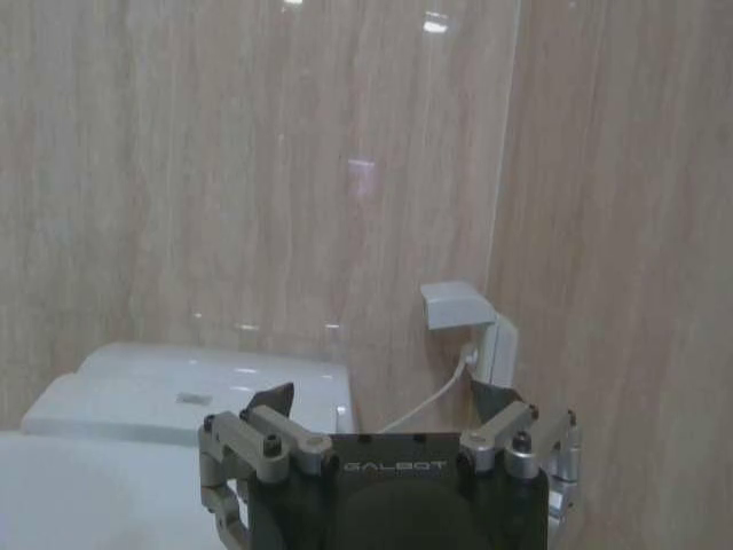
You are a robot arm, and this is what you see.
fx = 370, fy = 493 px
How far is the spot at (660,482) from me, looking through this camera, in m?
0.348

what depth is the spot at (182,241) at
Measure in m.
0.709

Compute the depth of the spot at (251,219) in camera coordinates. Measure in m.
0.713

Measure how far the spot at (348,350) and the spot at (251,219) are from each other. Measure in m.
0.270

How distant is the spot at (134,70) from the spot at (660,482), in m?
0.882

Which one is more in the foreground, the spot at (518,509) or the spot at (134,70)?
spot at (518,509)

